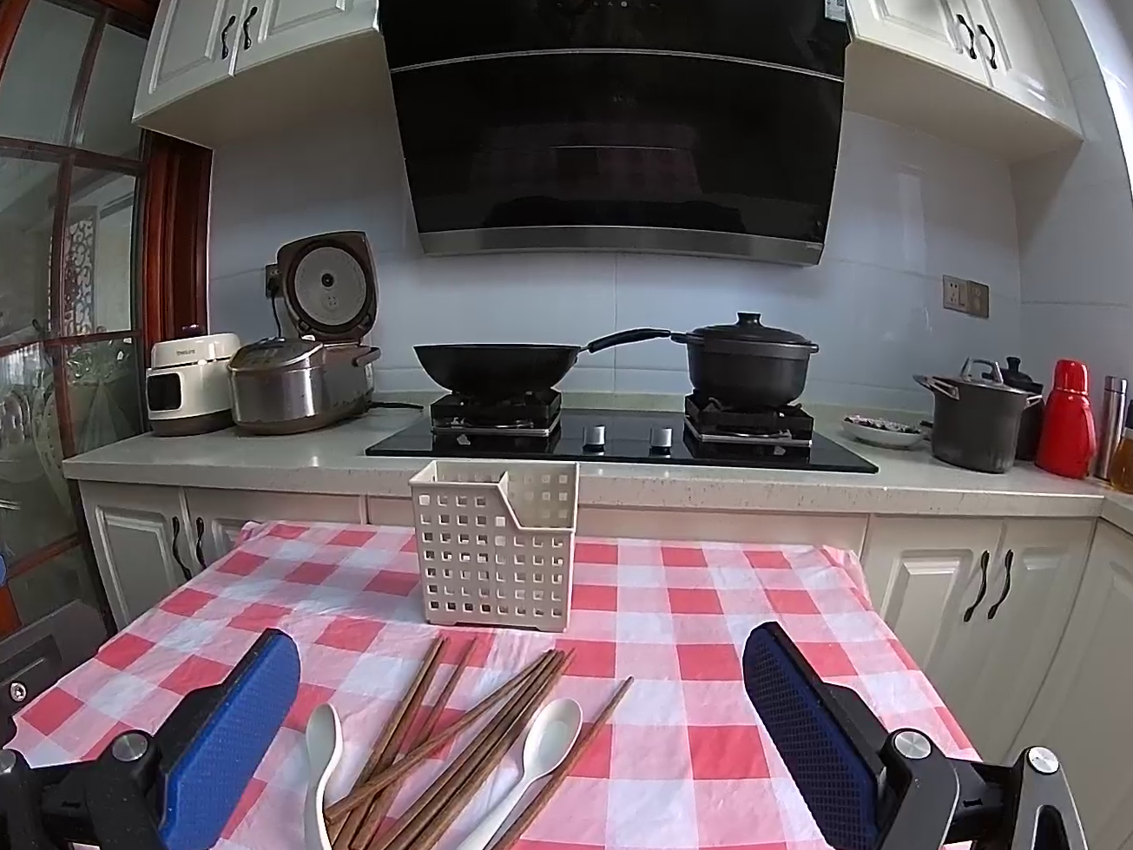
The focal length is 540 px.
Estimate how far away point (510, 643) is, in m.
0.483
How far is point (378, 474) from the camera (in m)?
0.735
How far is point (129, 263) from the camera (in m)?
1.165
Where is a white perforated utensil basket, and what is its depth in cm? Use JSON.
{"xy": [497, 525], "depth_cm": 47.6}
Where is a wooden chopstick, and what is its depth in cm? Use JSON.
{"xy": [511, 835], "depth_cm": 26.8}
